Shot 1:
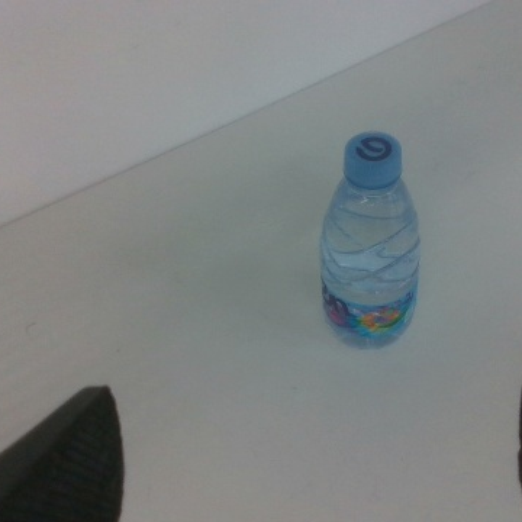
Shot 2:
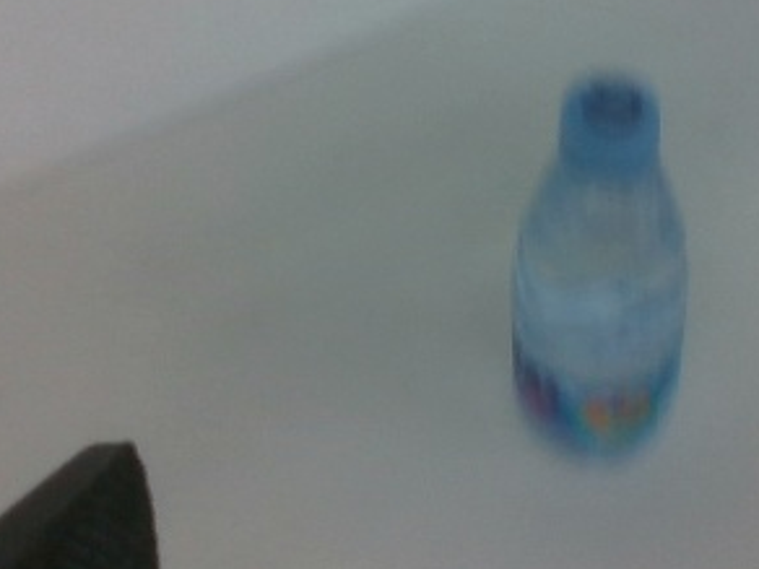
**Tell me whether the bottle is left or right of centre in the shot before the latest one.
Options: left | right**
right

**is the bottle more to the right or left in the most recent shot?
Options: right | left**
right

